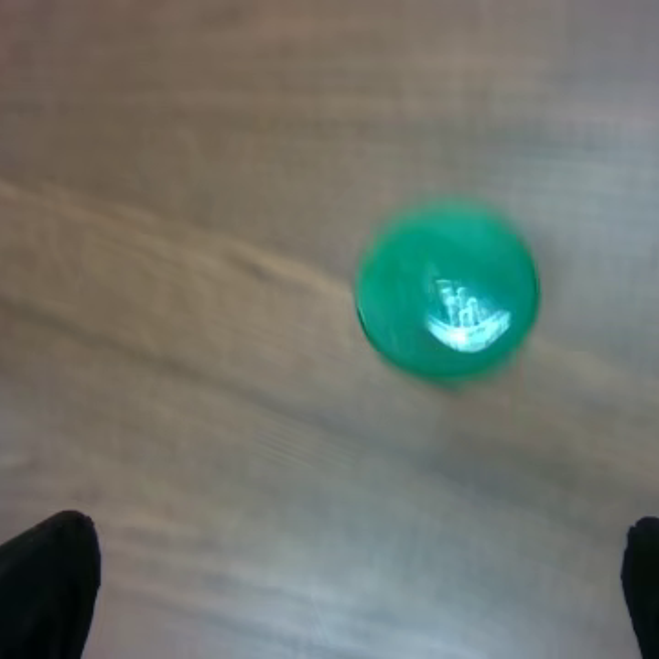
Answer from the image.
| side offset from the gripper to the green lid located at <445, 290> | 1.1 inches right |
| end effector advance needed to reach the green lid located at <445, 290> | 4.8 inches |
